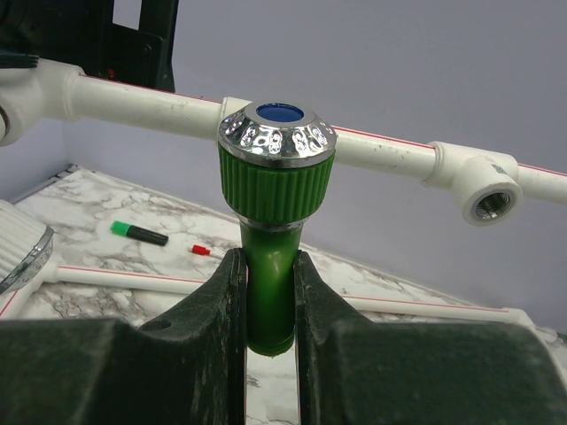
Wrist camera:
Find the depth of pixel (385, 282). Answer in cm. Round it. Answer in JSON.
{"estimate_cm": 72}
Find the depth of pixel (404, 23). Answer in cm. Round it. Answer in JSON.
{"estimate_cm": 50}
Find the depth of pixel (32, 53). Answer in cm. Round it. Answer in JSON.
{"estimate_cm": 19}
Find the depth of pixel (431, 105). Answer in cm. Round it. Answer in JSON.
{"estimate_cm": 56}
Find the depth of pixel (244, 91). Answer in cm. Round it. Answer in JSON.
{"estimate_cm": 63}
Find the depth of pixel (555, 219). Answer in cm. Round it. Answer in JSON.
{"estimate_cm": 61}
